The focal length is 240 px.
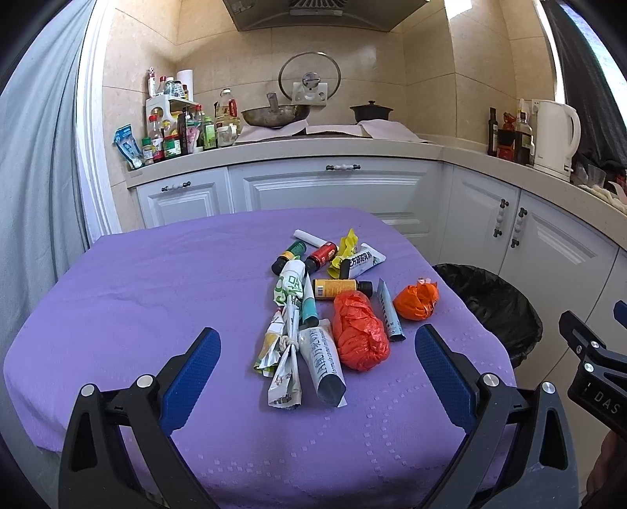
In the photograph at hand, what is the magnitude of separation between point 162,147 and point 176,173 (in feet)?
0.500

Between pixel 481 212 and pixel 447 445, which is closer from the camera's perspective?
pixel 447 445

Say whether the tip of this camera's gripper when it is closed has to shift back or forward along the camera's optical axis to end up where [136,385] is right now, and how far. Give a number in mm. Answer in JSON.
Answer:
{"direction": "back", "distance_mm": 73}

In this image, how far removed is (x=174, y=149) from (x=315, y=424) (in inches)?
36.24

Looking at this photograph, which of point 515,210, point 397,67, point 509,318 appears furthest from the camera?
point 397,67

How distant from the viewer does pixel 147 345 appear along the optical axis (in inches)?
8.31

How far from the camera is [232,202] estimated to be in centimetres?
78.7

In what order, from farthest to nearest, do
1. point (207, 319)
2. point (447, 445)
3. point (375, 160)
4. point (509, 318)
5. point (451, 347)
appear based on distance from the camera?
point (375, 160) → point (509, 318) → point (207, 319) → point (451, 347) → point (447, 445)

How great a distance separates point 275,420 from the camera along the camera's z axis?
0.154 m

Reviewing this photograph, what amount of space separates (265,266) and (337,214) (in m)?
0.250

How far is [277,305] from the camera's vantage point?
0.276 metres

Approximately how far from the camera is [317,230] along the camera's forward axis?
1.510ft

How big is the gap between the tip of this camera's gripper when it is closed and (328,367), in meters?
0.045

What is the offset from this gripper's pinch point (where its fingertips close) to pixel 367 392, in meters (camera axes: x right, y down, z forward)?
(0.042, 0.071, 0.044)

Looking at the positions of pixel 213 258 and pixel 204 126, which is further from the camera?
pixel 204 126

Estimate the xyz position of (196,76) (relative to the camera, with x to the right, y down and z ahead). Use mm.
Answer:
(-666, -1036, 899)

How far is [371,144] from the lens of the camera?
0.724 meters

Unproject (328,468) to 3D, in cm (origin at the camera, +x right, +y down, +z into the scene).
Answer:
(0.8, 13.9, 11.9)

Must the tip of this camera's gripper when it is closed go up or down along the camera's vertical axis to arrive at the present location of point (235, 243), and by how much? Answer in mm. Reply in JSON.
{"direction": "up", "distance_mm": 72}

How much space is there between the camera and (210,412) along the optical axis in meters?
0.155

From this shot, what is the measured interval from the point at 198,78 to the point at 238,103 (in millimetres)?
302

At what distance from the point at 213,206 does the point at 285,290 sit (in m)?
0.650

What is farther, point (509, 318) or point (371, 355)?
point (509, 318)

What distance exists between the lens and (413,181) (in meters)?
0.818

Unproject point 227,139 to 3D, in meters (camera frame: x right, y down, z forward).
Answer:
(-0.342, -0.476, 0.792)

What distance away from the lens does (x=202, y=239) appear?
452mm

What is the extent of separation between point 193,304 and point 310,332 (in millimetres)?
167
